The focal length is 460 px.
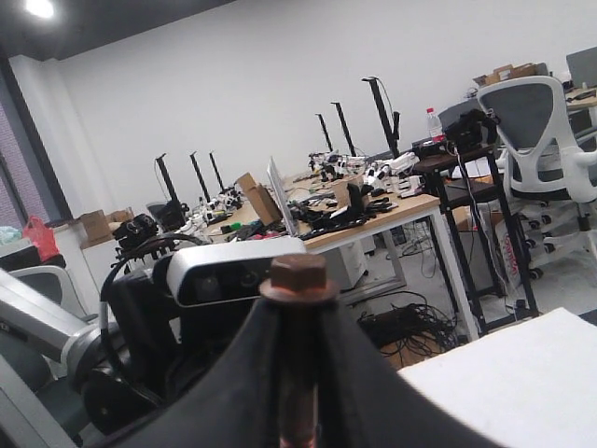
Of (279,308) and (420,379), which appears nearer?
(279,308)

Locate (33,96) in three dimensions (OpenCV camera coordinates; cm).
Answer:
(-244.7, -97.4, 423.0)

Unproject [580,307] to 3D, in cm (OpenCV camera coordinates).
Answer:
(124.7, 46.5, 204.6)

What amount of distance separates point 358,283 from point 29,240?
2283mm

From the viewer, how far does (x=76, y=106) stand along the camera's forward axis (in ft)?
15.07

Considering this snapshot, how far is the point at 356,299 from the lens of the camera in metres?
2.94

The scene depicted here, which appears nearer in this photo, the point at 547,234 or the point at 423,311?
the point at 423,311

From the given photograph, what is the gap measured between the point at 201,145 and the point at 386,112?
2854mm

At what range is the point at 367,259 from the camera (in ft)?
11.72

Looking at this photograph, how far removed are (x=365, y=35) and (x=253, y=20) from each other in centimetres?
110.1

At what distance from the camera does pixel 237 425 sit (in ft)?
0.21

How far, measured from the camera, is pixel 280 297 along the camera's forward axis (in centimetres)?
10.7

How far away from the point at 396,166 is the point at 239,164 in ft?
9.20

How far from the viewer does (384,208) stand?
189.4cm

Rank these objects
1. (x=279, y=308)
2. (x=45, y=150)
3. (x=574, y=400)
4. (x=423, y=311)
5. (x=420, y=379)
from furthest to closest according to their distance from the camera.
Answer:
1. (x=45, y=150)
2. (x=423, y=311)
3. (x=420, y=379)
4. (x=574, y=400)
5. (x=279, y=308)

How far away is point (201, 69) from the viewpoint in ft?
14.93

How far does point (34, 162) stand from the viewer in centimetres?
400.4

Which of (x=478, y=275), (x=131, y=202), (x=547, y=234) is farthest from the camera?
(x=131, y=202)

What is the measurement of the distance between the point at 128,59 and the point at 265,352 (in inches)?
196.44

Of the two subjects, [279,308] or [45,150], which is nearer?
[279,308]

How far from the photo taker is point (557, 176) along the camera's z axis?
221.2cm

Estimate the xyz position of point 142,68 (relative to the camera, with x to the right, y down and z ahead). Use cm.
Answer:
(-156.1, -133.0, 456.0)

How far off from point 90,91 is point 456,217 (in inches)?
149.15
